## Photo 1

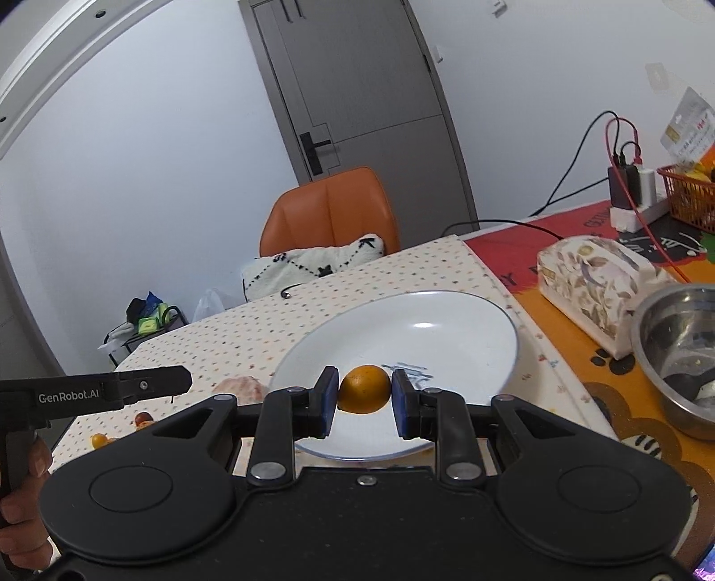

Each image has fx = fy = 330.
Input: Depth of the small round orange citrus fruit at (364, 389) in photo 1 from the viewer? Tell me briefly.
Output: Looks like 0.12 metres.
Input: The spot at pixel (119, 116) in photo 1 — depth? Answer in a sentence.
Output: The spot at pixel (119, 116) in photo 1 sits about 1.40 metres away.
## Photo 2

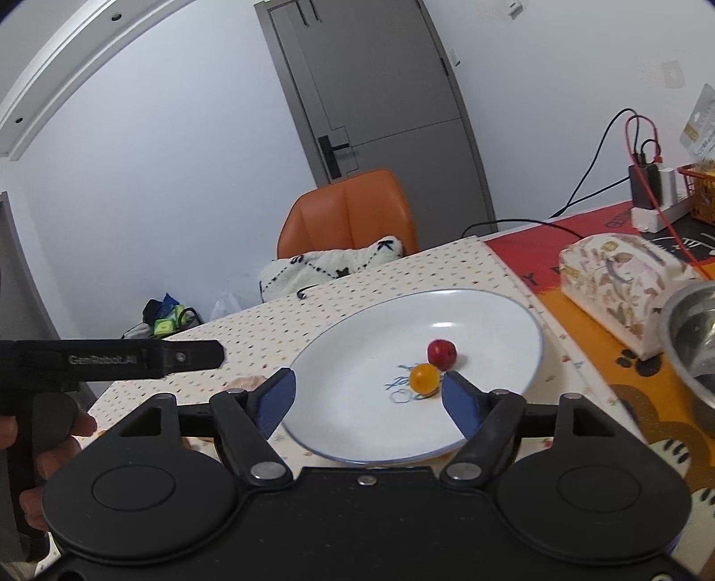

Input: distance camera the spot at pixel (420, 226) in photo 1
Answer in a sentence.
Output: It's roughly 1.85 metres from the lens.
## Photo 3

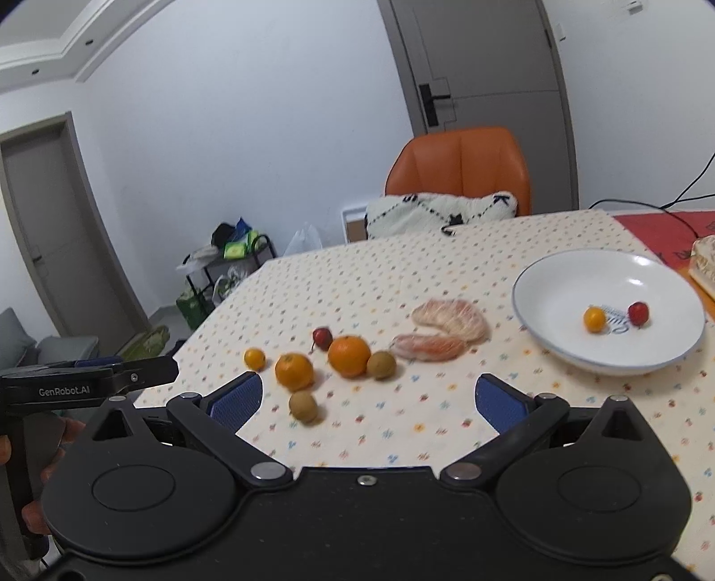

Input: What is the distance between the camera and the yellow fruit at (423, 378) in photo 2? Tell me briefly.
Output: About 0.25 metres from the camera.
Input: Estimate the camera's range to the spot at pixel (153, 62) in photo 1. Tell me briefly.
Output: 1.30 metres from the camera.
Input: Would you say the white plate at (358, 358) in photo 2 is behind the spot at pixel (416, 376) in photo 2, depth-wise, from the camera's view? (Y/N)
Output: Y
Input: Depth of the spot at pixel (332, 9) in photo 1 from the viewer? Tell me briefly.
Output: Roughly 1.31 metres from the viewpoint.
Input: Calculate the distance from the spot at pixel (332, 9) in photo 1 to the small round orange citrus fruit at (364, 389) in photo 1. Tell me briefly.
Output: Around 2.00 metres.
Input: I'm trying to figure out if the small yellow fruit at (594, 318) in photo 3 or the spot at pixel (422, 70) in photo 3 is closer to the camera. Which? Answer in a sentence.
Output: I'd say the small yellow fruit at (594, 318) in photo 3.
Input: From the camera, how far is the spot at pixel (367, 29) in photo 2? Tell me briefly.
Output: Around 1.38 metres.
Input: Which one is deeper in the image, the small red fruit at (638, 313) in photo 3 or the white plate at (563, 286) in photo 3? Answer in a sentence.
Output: The more distant is the white plate.
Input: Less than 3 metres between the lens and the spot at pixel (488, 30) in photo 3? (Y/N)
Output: Y
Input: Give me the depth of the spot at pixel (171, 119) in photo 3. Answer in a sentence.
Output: I'd estimate 1.74 metres.
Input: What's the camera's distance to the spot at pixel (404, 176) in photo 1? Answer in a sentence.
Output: That's 1.73 metres.
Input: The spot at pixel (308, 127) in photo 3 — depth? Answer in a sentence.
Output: I'd estimate 1.70 metres.
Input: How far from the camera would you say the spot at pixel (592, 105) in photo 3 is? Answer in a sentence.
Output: I'd estimate 1.09 metres.
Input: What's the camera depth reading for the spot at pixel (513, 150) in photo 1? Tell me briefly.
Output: Maybe 1.12 metres.
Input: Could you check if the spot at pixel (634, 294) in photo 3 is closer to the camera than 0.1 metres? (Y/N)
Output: N
